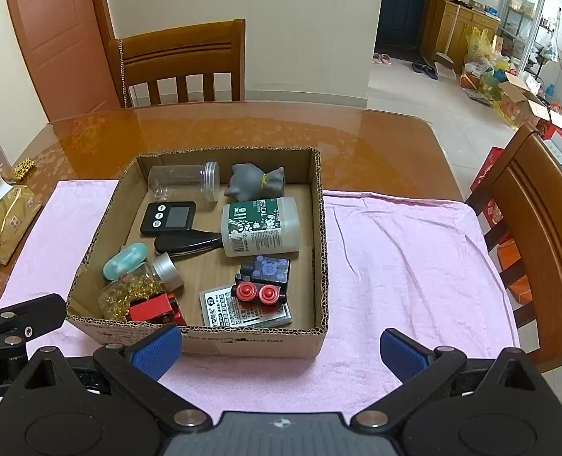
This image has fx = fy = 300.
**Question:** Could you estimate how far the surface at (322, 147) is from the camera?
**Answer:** Around 505 mm.

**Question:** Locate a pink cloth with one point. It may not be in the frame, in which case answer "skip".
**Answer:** (408, 263)

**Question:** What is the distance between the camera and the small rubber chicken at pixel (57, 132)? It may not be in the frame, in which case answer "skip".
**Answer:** skip

